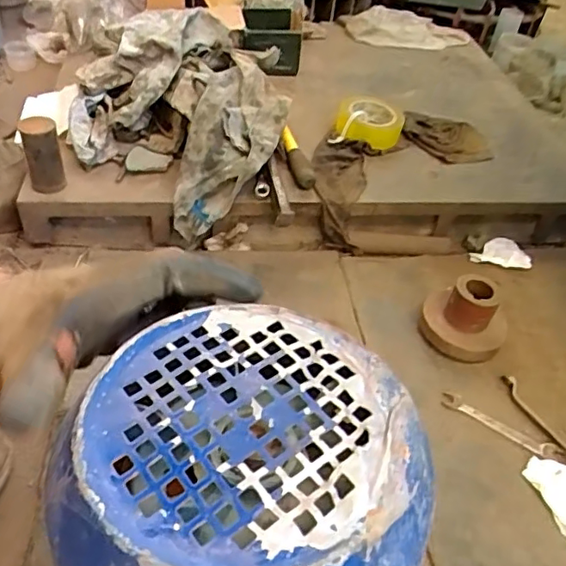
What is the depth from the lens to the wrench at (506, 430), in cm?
73.4
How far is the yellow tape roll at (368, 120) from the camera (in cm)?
107.0
